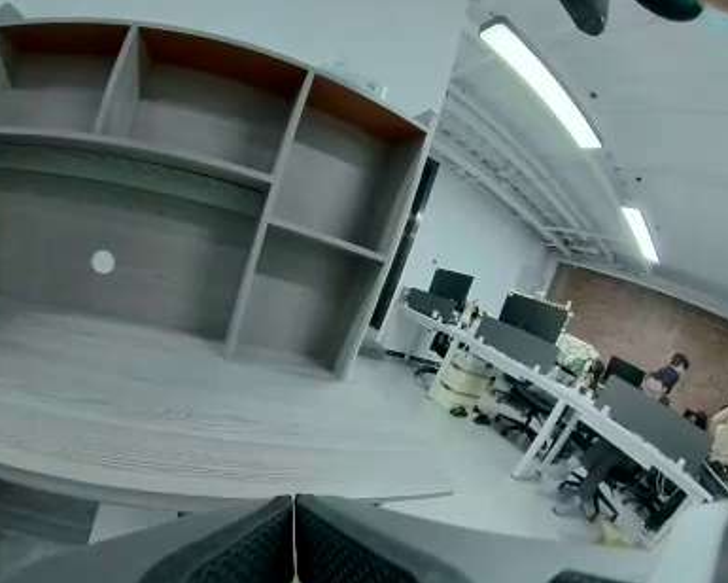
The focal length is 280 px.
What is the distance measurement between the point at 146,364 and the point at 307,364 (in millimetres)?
353

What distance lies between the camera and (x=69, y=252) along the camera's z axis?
15.86 inches

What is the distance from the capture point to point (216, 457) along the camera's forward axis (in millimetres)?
241

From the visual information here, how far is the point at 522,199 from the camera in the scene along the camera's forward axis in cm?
409.8

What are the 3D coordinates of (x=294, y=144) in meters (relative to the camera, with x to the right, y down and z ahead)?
(-0.134, -0.317, 0.588)

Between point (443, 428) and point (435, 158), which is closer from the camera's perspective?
point (443, 428)

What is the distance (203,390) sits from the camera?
1.163 ft

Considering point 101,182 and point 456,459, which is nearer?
point 101,182

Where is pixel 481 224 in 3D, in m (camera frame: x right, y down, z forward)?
(1.695, -0.988, 4.267)

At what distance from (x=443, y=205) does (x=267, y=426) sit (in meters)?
4.04

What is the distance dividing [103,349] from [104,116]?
0.39m

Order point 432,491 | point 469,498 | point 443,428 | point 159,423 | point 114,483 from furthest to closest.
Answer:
1. point 443,428
2. point 469,498
3. point 432,491
4. point 159,423
5. point 114,483

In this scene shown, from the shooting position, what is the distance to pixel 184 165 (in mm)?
443

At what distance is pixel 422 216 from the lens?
387.0cm

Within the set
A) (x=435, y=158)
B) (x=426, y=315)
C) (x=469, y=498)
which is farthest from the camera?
(x=435, y=158)

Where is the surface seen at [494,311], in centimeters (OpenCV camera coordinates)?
(212.3, 26.5, 470.7)

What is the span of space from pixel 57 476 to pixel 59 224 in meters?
0.54

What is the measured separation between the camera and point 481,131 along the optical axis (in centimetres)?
283.9

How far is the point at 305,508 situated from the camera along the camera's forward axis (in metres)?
0.08

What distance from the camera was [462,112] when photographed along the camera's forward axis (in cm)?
264.2

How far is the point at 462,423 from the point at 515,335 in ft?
3.12

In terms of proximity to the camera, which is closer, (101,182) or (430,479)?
(430,479)

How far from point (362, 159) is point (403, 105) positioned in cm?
18.5
